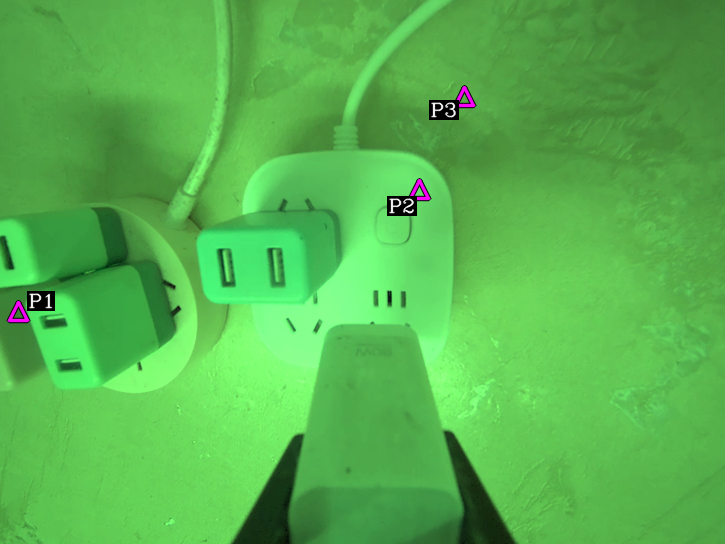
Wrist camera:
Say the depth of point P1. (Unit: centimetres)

16.2

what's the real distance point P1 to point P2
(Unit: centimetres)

18.1

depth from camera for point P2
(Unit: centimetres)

14.9

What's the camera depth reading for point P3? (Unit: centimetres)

16.3

